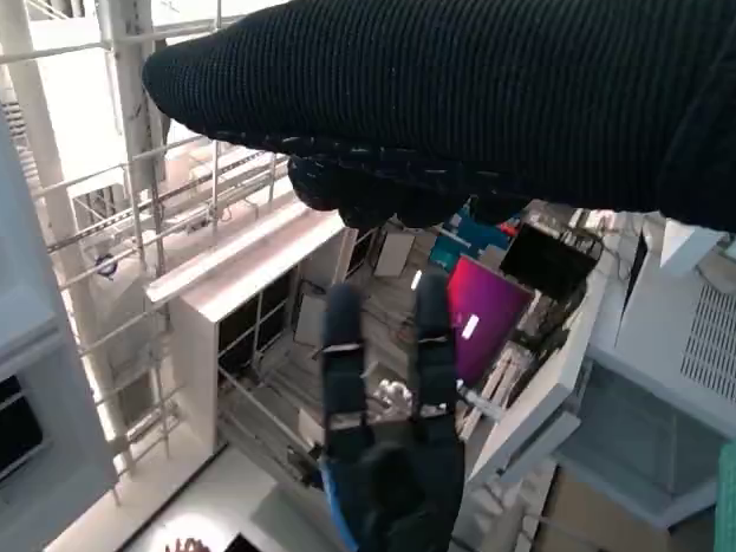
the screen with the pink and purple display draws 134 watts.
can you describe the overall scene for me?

it's a tilted view of a cluttered indoor space with white furniture, a railing and some screens. dark ribbed fabric fills much of the top, and black finger-like shapes reach up from the bottom. there's a very bright area on the left.

I need to know if the glove at 488,97 is closer than 1 inch to the camera. (Y/N)

N

The spot at pixel 320,285 is how far from the camera? Roughly is fine.

about 150 inches

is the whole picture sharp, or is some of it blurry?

some of it is blurry

What's the camera's distance to the spot at pixel 435,66? Roughly is fine.

about 2 inches

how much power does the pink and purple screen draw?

134 watts

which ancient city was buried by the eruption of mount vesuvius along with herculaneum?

pompeii was buried in that eruption, in 79 ad.

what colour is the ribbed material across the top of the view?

it's black.

